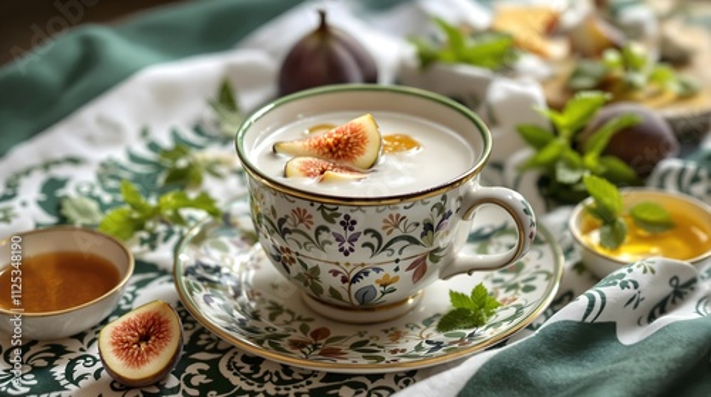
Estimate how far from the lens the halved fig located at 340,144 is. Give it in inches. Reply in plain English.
The z-distance from the camera to the halved fig located at 340,144 is 22.1 inches.
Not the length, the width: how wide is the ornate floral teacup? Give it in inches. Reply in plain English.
The estimated width of the ornate floral teacup is 4.4 inches.
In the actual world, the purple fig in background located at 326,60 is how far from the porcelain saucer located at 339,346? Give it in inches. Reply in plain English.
The porcelain saucer located at 339,346 lies at a distance from the purple fig in background located at 326,60 of about 8.5 inches.
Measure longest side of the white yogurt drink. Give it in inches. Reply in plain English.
In the real world, the longest dimension of the white yogurt drink is about 3.6 inches.
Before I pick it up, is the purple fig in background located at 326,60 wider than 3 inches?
No
